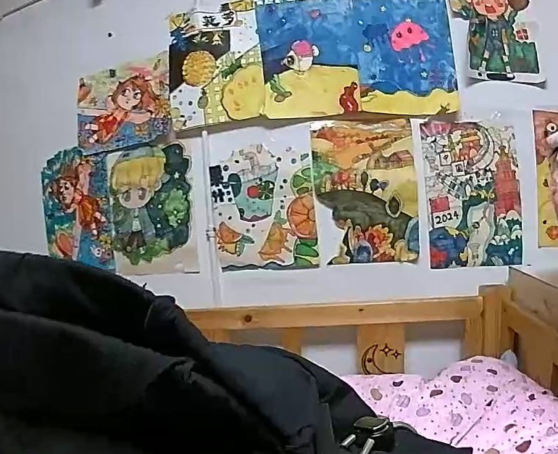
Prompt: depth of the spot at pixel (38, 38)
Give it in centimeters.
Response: 122.7 centimeters

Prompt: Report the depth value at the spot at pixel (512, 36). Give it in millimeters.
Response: 1016 millimeters

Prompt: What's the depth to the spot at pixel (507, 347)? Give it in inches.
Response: 37.3 inches

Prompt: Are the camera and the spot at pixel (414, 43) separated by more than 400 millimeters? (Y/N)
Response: Y

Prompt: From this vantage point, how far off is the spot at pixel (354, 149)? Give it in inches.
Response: 43.4 inches

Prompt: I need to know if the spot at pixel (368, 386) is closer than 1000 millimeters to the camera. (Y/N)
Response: Y

